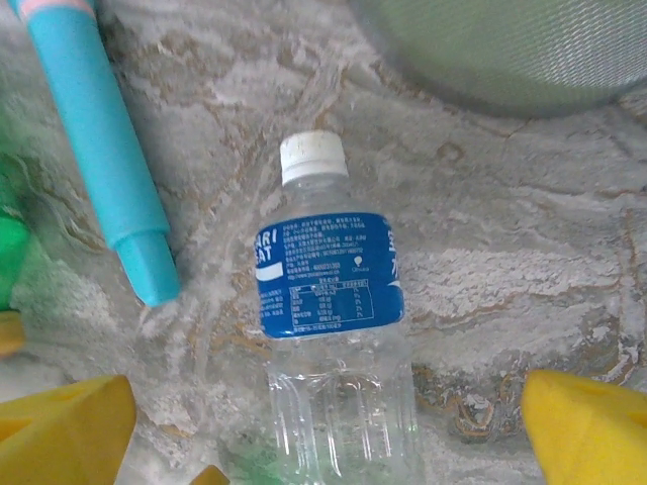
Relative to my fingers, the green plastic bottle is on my left.
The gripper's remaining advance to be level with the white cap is 12 centimeters.
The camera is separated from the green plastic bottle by 20 centimeters.
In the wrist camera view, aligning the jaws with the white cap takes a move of 1 centimeter left and 3 centimeters up.
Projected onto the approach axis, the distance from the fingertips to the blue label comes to 7 centimeters.
